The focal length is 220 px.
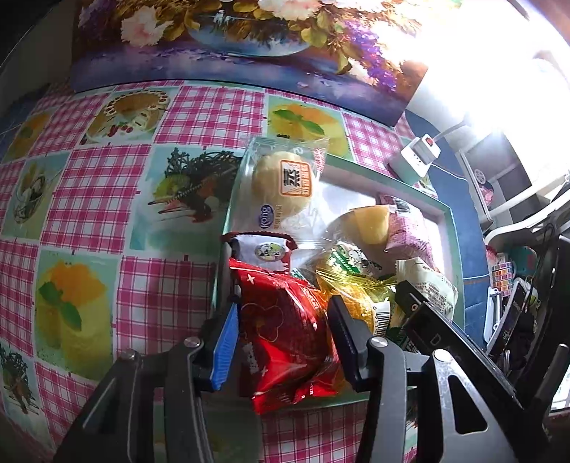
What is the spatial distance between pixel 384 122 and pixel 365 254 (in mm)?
272

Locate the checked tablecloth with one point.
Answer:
(93, 198)

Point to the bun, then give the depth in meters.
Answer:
(284, 180), 0.166 meters

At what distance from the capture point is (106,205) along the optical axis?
0.16 meters

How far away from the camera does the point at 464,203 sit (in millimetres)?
348

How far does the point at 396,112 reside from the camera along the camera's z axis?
0.32m

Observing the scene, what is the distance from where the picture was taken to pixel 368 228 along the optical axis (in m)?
0.21

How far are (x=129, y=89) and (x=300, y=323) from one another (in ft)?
1.25

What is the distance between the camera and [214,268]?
0.583ft

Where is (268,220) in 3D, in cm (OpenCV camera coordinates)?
(-1.2, -0.9, 16.8)

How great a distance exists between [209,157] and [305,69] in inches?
7.91

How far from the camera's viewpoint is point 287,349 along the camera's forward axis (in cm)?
9.6

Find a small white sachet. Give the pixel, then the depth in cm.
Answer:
[264,250], 15.0 cm

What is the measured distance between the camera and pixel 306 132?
26.7cm

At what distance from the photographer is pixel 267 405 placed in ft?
0.29

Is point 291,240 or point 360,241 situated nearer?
point 291,240

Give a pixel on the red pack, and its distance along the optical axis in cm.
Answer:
[288,332], 9.8 cm

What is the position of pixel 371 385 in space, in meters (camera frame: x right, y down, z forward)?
(0.030, 0.053, 0.058)

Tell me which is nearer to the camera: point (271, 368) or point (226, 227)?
point (271, 368)

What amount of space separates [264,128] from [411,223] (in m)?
0.20

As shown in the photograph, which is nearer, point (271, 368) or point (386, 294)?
point (271, 368)
